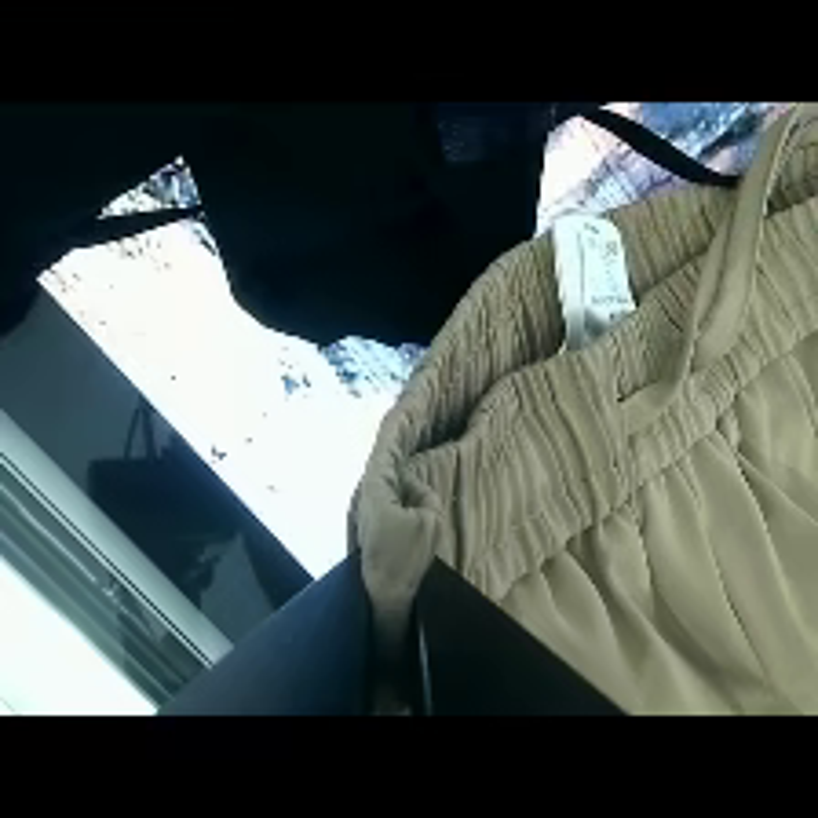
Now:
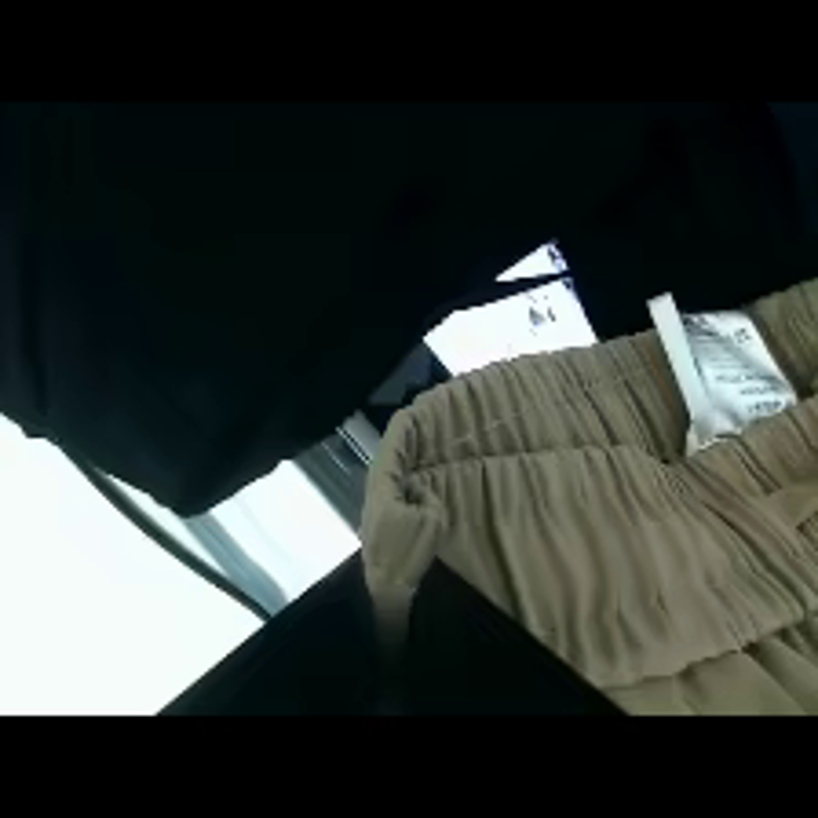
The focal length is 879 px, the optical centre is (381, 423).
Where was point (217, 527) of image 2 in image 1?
out of view
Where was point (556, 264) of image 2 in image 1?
[175, 196]
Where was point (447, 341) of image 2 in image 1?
[55, 279]
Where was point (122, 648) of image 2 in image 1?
out of view
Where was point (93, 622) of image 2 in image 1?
out of view
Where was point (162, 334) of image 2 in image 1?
out of view
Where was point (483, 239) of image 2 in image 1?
[83, 152]
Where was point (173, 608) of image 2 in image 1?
out of view
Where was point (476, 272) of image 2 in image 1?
[78, 192]
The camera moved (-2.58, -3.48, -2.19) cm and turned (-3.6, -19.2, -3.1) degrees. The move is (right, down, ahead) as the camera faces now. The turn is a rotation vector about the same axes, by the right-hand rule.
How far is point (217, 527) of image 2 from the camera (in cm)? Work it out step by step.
Same point in image 1: out of view, so can't triangulate
Estimated depth ≈ 32.7 cm
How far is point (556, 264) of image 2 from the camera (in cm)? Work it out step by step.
Same point in image 1: (175, 196)
Lens distortion: small
Without the rotation = (175, 196) rotated by (3.6, 19.2, 3.1) degrees = (487, 138)
Disparity in y = 138 − 264 = -126 px
Pixels from centre = 138 − 423 = -285 px
Depth = (focal length × move down − pixels from centre × move ahead) / disparity = (879 × (-3.48) − (-285) × (-2.19)) / (-126) = (-3058.92 − 624.15) / (-126) = -3683.07 / (-126) = 29.2 cm
